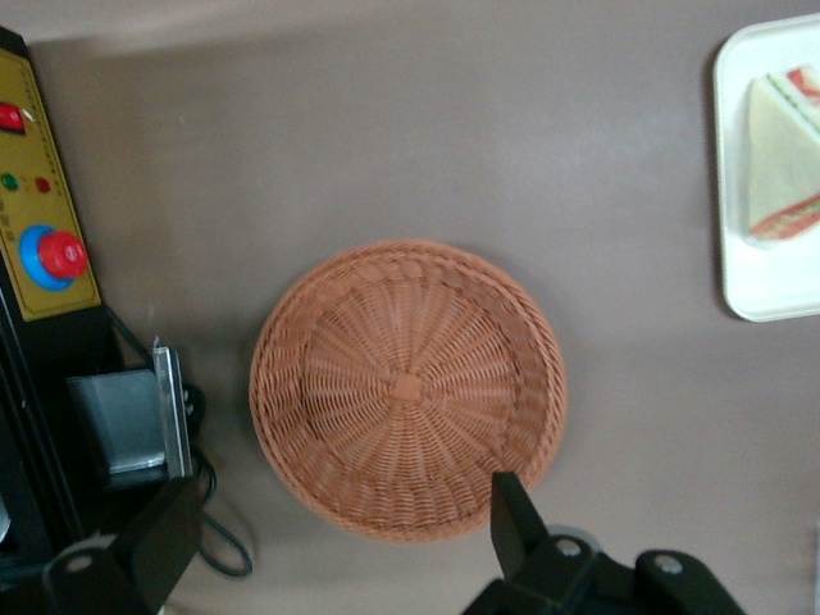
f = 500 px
How far into the scene is the basket located at (408, 386), counting from the camera? I need it in centimeters. Roughly is fine. Digits only. Answer: 50
